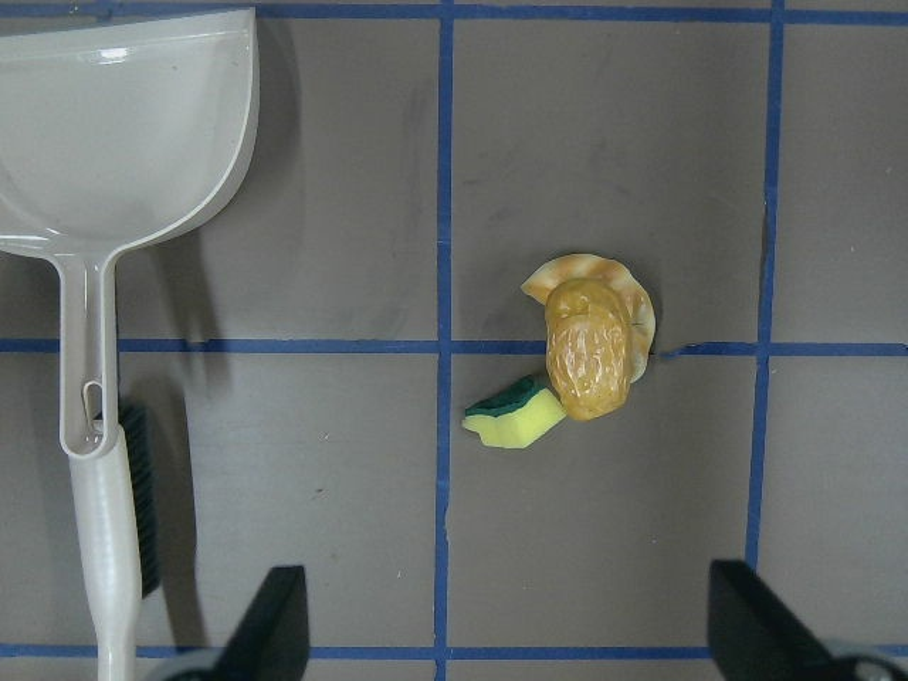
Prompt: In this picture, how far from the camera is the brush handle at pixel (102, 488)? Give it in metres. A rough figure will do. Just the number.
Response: 0.43

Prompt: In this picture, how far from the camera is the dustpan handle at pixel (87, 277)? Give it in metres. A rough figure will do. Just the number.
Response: 0.42

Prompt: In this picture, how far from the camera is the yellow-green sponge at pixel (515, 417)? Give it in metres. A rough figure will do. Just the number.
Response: 0.45

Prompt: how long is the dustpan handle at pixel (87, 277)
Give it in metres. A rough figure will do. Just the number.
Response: 0.13

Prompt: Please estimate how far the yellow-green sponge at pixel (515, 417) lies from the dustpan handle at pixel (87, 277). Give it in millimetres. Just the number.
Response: 292

